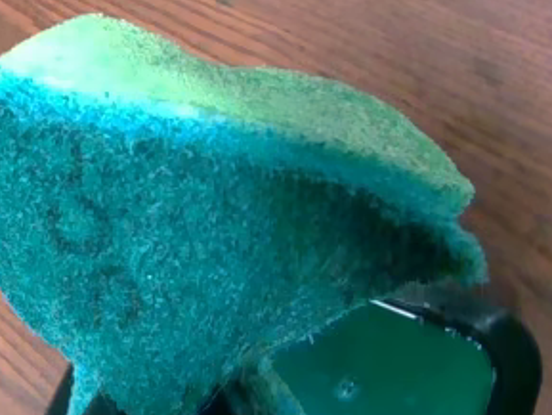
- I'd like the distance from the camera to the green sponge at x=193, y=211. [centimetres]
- Approximately 7.6 cm.
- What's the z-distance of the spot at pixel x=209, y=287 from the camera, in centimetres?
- Approximately 7.9 cm.
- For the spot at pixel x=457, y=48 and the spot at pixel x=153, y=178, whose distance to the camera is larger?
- The spot at pixel x=457, y=48.
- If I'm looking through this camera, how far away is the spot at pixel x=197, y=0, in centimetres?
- Approximately 42.9 cm.
